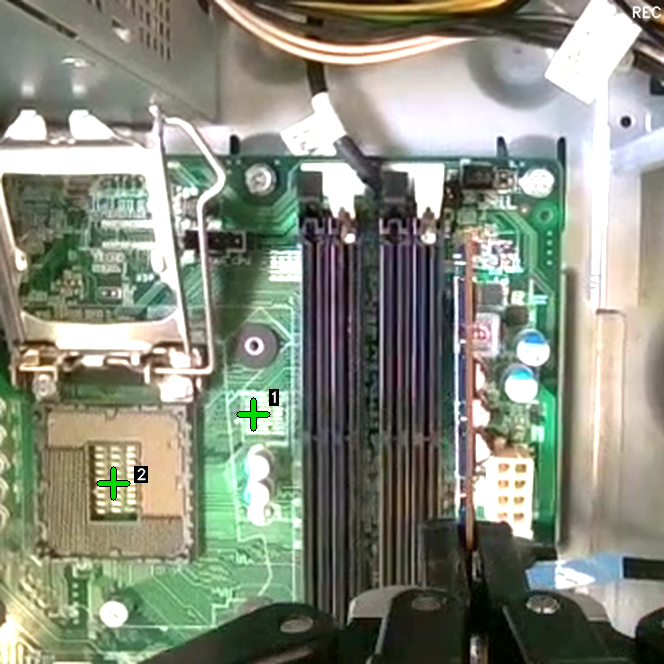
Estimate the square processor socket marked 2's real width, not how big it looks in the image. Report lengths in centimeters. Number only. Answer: 4.0
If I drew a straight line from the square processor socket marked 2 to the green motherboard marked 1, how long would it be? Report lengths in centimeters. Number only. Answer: 4.2
